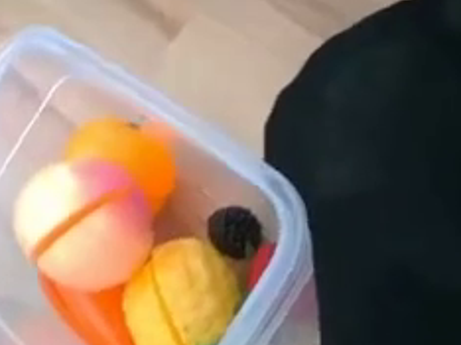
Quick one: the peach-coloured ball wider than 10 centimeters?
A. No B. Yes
A. No
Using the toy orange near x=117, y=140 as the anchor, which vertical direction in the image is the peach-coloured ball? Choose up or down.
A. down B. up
A. down
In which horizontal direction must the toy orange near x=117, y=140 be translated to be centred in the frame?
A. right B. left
A. right
